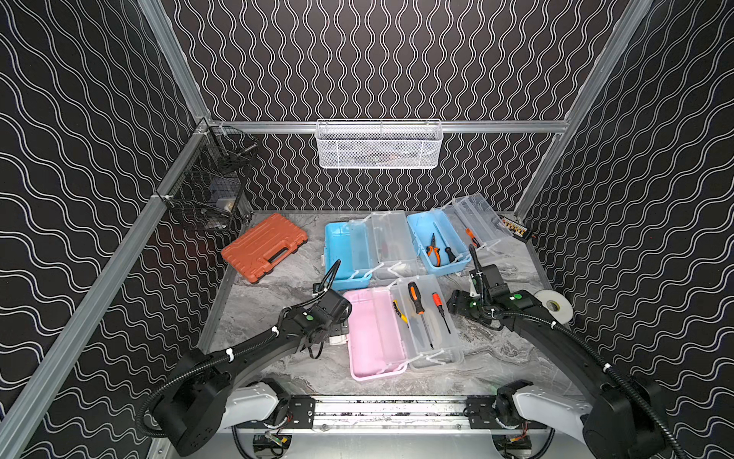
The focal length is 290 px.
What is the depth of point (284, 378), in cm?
81.8
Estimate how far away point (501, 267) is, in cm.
105.5
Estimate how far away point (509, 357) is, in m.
0.854
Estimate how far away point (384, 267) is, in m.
0.930
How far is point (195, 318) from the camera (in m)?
0.914
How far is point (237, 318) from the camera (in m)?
0.932
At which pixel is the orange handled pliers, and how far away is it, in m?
(434, 247), 1.095 m
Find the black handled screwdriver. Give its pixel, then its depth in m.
(451, 257), 1.041 m
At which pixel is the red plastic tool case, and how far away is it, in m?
(255, 253), 1.028 m
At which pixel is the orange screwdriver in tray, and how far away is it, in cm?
(469, 232), 103.5 cm
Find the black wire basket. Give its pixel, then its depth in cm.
(210, 186), 91.9 cm
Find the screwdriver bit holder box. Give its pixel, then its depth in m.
(519, 230), 1.137 m
